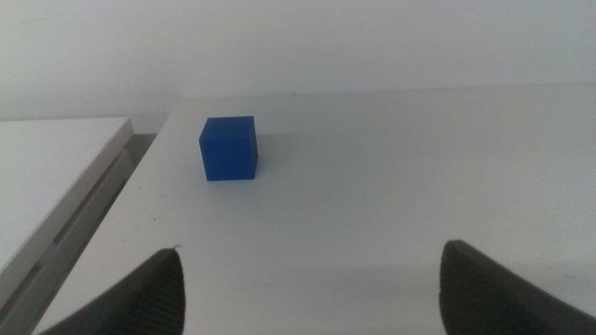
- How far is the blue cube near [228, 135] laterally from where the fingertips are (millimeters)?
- To be in line with the blue cube near [228, 135], the fingertips should slide 71 mm left.
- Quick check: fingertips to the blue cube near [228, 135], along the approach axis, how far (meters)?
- Counting only the direction the gripper points, the blue cube near [228, 135] is ahead of the jaw tips by 0.294 m.
